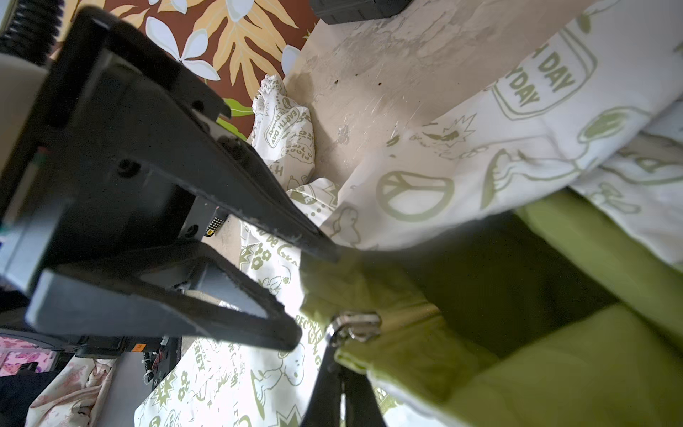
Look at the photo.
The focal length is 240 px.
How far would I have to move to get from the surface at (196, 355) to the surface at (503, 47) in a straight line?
Around 495 millimetres.
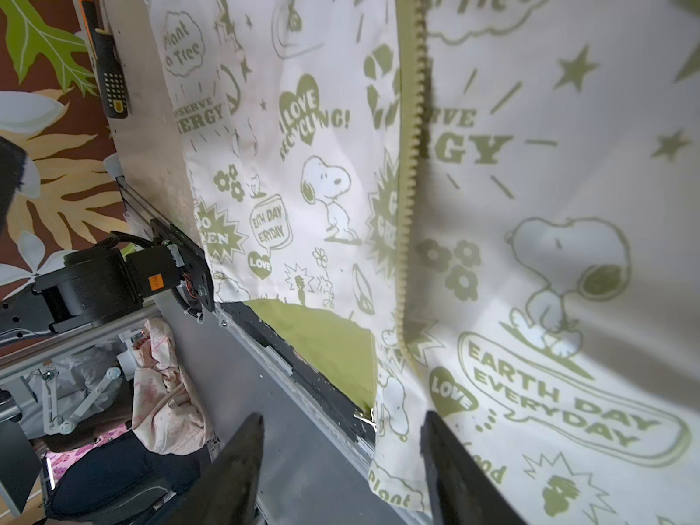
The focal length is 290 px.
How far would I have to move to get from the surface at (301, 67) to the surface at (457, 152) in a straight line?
Around 95 millimetres.
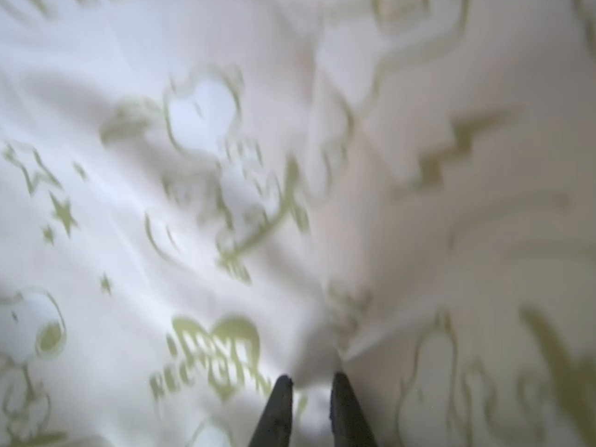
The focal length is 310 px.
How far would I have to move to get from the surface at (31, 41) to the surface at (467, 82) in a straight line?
Around 121 millimetres.
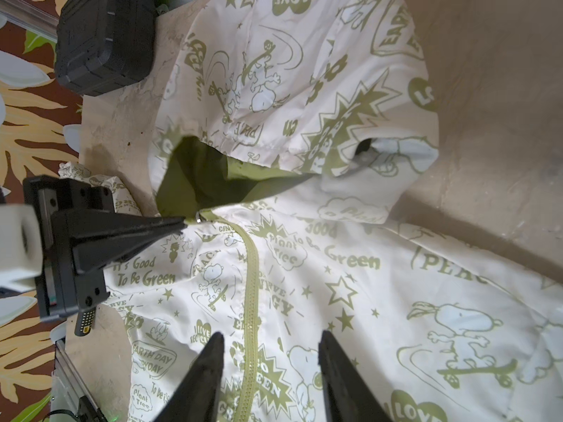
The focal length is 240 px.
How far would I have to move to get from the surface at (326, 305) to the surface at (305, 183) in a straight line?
Around 102 millimetres.
